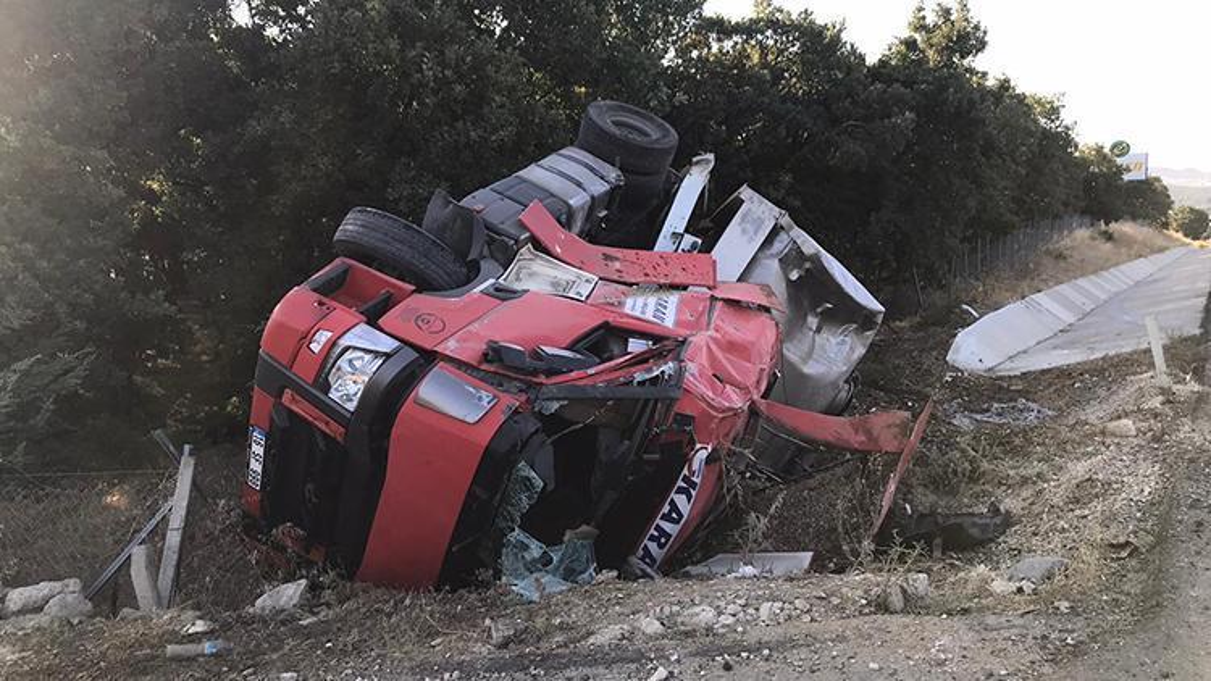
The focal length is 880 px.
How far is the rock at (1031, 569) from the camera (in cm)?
371.7
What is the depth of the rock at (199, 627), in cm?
372.9
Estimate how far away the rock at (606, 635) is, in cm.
331.8
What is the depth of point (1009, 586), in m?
3.50
